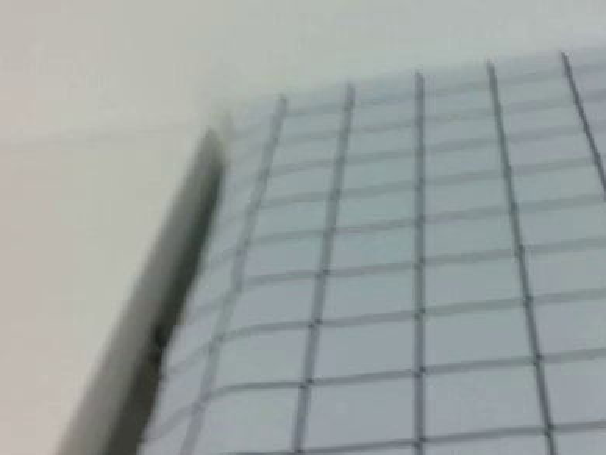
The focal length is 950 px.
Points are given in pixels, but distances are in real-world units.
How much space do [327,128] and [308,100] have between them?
4.7 centimetres

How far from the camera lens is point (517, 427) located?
33.8cm

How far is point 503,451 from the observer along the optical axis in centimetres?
33.0

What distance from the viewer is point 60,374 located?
0.429m

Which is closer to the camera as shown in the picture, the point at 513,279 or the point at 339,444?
the point at 339,444

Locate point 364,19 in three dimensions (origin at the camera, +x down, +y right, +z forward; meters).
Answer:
(-0.127, 0.038, 0.582)

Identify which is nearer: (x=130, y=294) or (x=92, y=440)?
(x=92, y=440)

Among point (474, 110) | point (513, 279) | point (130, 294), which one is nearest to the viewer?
point (513, 279)

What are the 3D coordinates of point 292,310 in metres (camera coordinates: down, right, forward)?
(0.037, -0.005, 0.425)

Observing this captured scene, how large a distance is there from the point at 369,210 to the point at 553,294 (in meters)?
0.118

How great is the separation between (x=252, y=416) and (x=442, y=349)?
0.265 ft

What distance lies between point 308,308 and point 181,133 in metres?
0.229

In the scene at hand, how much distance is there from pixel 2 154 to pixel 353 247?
0.971 ft

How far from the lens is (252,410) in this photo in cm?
37.5

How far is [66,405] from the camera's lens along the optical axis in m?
0.413

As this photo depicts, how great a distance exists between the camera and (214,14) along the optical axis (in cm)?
58.4

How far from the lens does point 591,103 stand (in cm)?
53.5

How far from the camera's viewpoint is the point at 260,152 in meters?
0.563

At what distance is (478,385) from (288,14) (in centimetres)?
30.2

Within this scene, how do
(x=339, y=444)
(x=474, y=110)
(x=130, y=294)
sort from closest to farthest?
(x=339, y=444), (x=130, y=294), (x=474, y=110)

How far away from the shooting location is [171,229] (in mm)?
530

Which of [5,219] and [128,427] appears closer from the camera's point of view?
[128,427]

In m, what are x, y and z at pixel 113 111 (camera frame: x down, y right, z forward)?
(-0.075, -0.122, 0.624)
